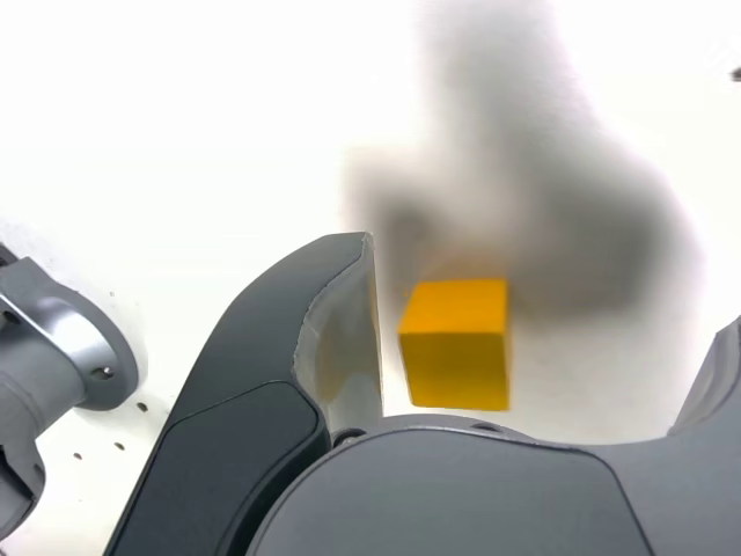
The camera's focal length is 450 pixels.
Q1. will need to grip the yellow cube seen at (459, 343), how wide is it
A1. Somewhere near 1.6 inches.

